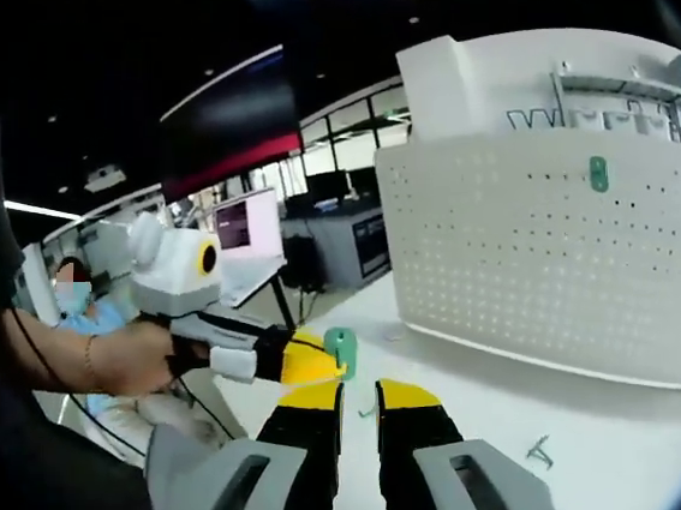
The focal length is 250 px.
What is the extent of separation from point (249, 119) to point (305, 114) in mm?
4630

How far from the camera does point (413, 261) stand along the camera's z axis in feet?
1.50

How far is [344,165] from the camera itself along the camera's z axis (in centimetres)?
448.1

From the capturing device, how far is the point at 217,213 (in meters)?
0.90

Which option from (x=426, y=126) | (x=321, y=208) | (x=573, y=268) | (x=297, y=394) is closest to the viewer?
(x=297, y=394)

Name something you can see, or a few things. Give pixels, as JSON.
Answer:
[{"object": "seated person", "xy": [72, 307]}, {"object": "worktop", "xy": [571, 421]}]

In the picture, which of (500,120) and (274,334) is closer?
(274,334)

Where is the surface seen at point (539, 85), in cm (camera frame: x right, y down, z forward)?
(190.7, -171.4, 148.6)

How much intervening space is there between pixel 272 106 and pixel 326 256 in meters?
2.15

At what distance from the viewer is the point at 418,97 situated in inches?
92.13

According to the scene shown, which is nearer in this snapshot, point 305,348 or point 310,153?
point 305,348

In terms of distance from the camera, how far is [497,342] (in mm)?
366

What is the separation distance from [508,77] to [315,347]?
9.767ft

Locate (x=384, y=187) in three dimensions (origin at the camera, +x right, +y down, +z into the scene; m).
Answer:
(0.080, -0.123, 0.449)

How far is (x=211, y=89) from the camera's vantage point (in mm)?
593

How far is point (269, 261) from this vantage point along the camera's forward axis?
30.77 inches

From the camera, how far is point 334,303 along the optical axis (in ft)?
8.01

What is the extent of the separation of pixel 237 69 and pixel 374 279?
2306 mm
